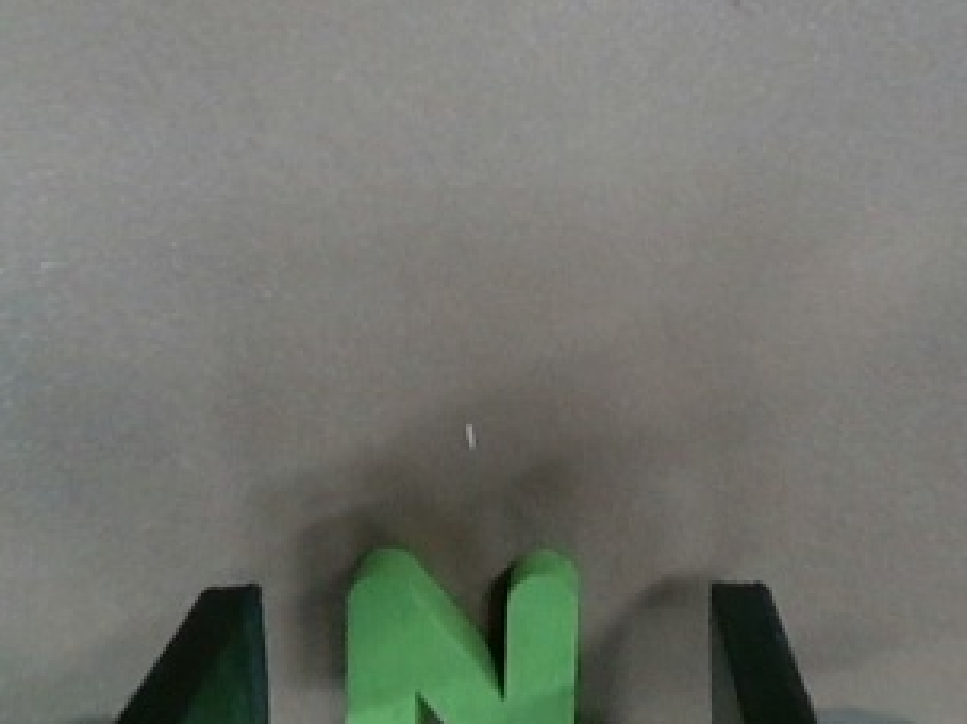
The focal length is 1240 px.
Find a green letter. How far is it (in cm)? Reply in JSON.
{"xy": [413, 649], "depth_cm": 15.4}
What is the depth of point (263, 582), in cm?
16.4
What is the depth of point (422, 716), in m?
0.162
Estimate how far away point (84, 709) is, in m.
0.166
